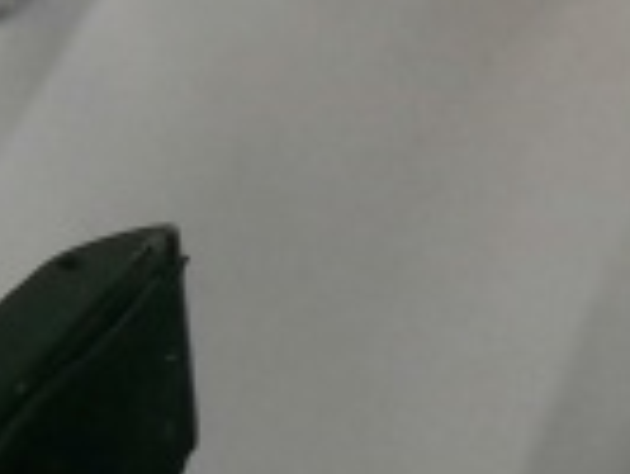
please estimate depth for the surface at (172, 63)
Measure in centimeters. Roughly 22.0 centimeters.
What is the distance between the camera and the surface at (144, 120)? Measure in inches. Roughly 8.5 inches.
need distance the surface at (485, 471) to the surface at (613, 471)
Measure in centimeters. Roughly 2.0 centimeters.
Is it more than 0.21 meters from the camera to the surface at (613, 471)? No.
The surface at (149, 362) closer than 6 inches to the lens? Yes.
